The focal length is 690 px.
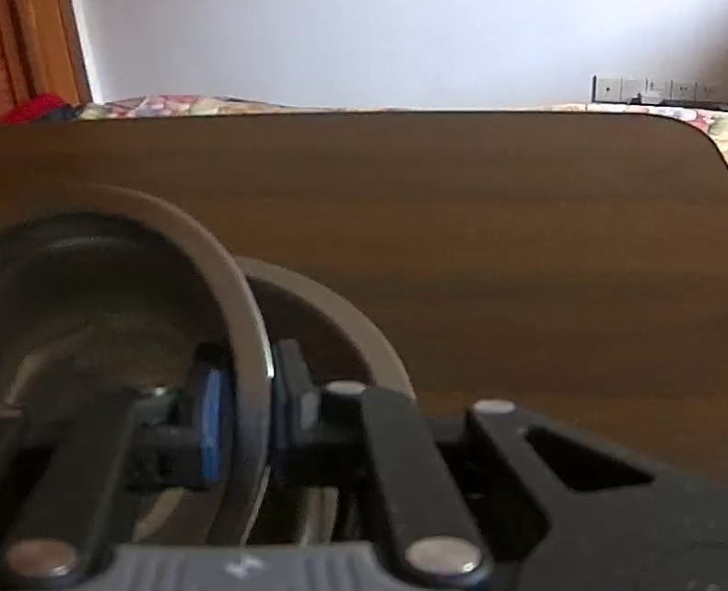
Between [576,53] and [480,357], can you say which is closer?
[480,357]

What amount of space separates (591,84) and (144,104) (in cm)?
131.5

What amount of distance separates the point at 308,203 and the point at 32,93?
1181 mm

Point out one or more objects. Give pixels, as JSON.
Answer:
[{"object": "steel plate", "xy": [335, 313]}]

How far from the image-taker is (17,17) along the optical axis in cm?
117.6

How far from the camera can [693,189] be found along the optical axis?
13.23 inches

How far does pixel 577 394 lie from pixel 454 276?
0.08m

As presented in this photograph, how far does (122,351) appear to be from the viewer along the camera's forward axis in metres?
0.16

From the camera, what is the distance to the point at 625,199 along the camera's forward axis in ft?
1.10

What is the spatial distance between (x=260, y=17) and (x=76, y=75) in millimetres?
691

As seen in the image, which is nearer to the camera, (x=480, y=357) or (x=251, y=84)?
(x=480, y=357)

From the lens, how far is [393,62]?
204.0cm

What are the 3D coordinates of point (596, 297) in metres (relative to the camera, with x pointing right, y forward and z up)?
(0.098, 0.276, -0.003)

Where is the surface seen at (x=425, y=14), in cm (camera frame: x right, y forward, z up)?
(20.3, 193.4, 83.3)

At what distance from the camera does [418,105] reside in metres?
2.10

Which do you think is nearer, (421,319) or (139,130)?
(421,319)

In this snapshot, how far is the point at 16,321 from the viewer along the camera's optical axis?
15.7 centimetres

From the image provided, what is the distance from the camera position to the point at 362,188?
0.37m
